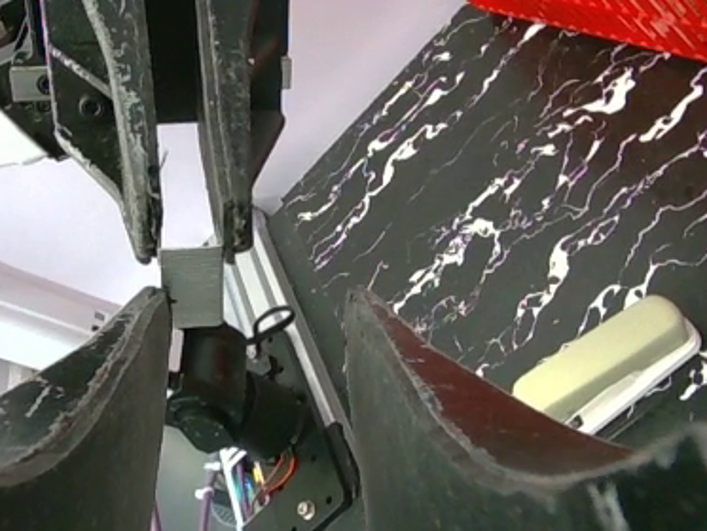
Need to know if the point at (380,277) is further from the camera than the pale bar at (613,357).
yep
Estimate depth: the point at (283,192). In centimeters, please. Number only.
86.2
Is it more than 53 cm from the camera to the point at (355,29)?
yep
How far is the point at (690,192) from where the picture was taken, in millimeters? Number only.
503
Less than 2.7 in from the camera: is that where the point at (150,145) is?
nope
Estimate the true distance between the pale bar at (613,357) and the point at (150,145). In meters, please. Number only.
0.361
